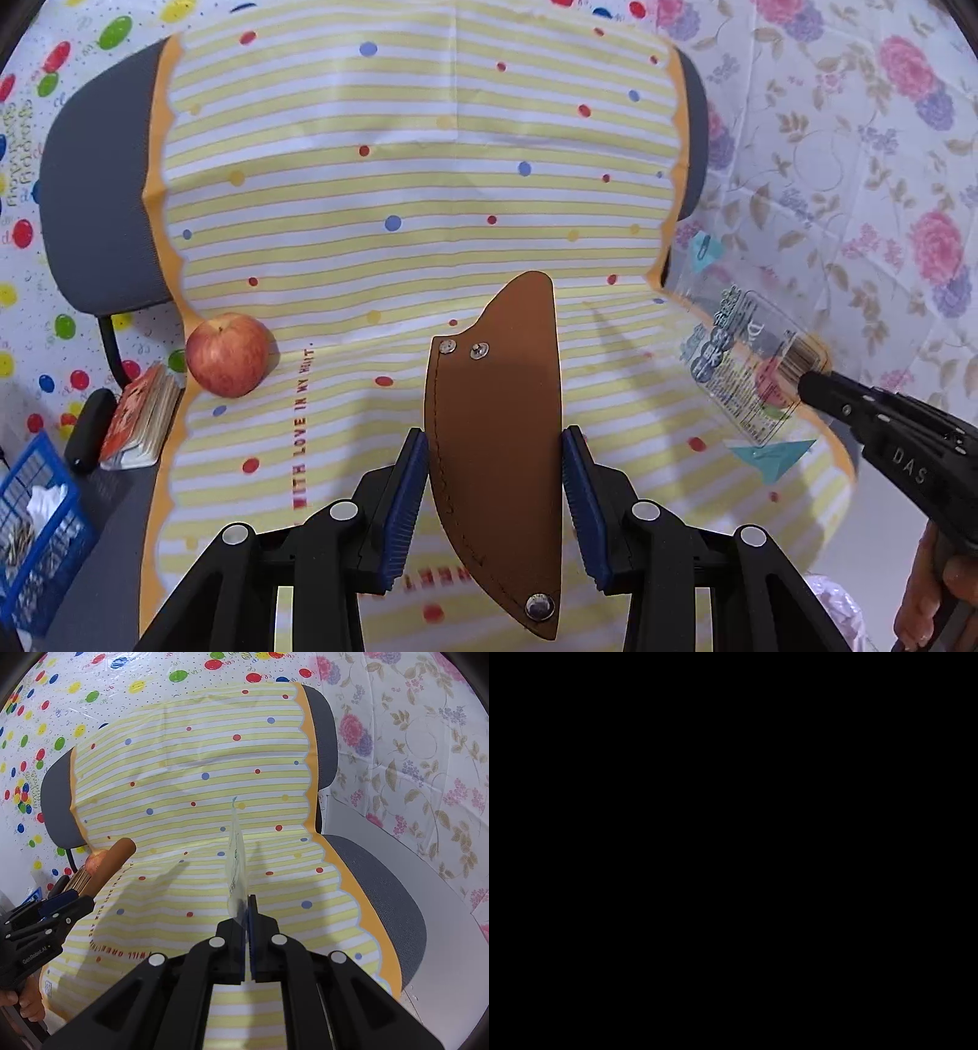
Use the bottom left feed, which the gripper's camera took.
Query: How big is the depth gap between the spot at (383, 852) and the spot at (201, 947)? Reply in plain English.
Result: 395 millimetres behind.
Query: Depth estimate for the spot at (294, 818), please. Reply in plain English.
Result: The camera is 401 millimetres from the spot at (294, 818).
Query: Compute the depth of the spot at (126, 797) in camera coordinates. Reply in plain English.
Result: Approximately 331 millimetres.
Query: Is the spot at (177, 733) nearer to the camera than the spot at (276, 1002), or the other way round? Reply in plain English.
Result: The spot at (276, 1002) is the nearer one.
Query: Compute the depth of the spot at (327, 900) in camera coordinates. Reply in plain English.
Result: It's 237 millimetres away.
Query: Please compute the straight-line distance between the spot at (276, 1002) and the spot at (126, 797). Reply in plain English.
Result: Best guess: 425 millimetres.
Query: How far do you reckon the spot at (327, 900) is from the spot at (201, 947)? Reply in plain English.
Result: Approximately 214 millimetres.
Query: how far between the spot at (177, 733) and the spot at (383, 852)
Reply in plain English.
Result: About 627 millimetres, straight-line.
